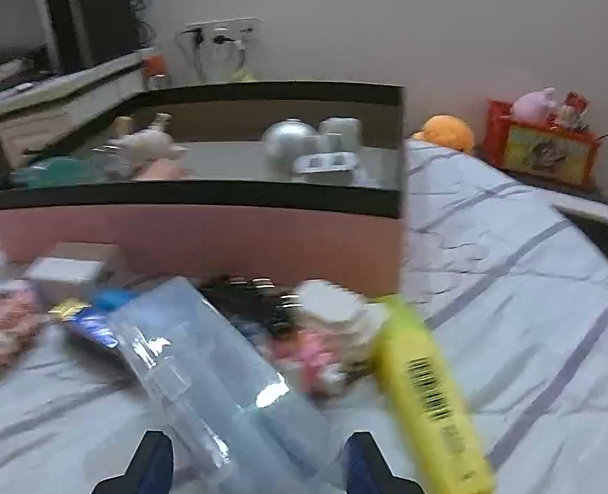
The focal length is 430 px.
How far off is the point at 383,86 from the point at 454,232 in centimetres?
17.6

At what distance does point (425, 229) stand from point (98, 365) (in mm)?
204

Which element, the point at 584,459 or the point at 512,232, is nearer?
the point at 584,459

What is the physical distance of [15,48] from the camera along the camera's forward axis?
1245 millimetres

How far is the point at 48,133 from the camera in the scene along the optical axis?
1.008 m

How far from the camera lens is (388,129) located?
379 millimetres

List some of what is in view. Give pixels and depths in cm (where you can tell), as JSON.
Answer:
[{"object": "bed", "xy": [508, 288], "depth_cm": 21.5}, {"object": "yellow bottle", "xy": [430, 409], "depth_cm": 14.2}, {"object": "clear case", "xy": [222, 387]}]

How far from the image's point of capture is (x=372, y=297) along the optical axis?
21.3cm

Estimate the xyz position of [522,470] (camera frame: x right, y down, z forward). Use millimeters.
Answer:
(83, 76, 128)

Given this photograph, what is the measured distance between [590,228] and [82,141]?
1.148 m

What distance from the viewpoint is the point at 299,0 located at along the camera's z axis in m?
1.190

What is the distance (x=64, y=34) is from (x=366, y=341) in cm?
131.9

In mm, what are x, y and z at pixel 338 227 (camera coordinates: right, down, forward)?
(16, -9, 198)

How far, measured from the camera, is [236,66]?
1337mm

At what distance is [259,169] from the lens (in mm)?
344

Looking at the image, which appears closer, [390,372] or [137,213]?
[390,372]

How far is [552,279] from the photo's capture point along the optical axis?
222 millimetres

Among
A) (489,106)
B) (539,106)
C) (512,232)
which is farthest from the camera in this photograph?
(489,106)
